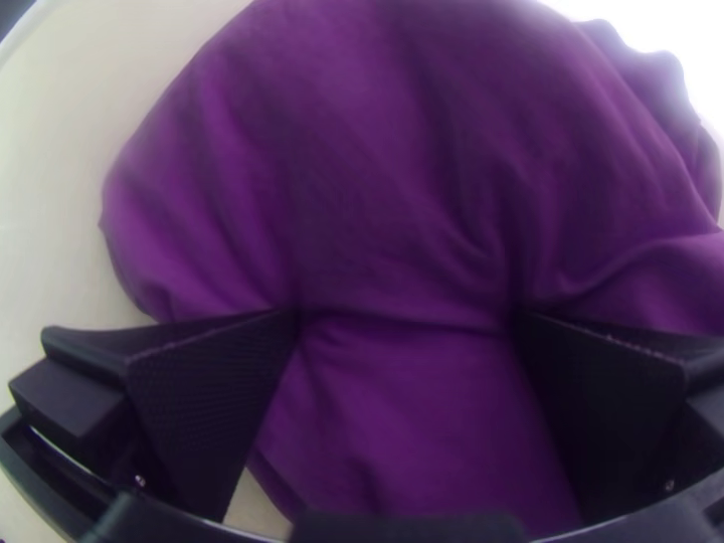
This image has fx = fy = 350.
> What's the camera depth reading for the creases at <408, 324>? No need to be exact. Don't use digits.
nine centimetres
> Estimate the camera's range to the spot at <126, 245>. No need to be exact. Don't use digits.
nine centimetres
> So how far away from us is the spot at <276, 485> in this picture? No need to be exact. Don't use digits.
nine centimetres
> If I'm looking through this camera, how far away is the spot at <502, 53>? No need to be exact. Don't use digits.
seven centimetres
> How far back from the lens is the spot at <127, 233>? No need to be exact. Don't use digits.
nine centimetres
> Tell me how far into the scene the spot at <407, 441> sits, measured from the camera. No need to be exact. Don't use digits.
eight centimetres
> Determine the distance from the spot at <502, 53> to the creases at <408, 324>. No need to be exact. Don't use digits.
eight centimetres
